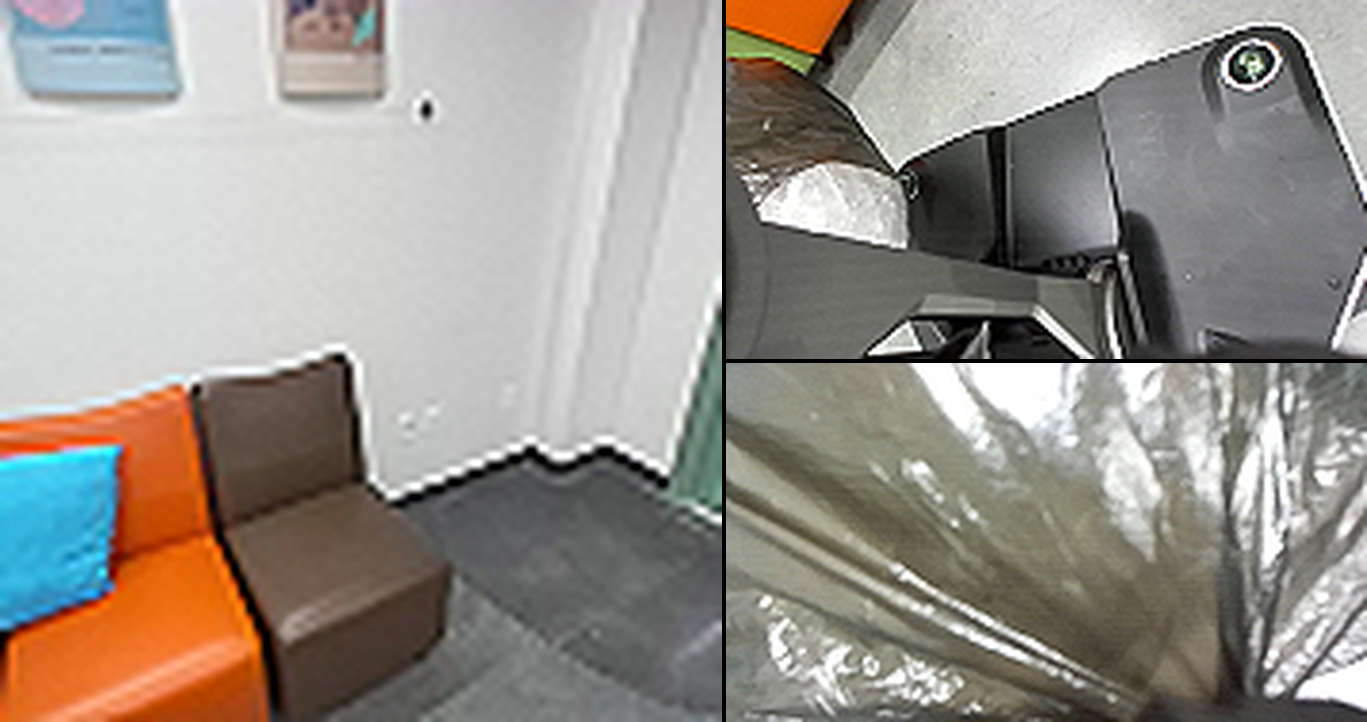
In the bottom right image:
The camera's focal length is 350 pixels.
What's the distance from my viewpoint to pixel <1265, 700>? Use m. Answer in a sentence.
The estimated depth of pixel <1265, 700> from the camera is 0.117 metres.
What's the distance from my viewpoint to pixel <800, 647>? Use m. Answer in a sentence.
The estimated depth of pixel <800, 647> from the camera is 0.161 metres.
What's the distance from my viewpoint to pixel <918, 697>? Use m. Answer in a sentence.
The estimated depth of pixel <918, 697> from the camera is 0.156 metres.
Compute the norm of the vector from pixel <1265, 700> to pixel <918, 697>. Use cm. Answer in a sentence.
Taking depth into account, pixel <1265, 700> and pixel <918, 697> are 13.8 centimetres apart.
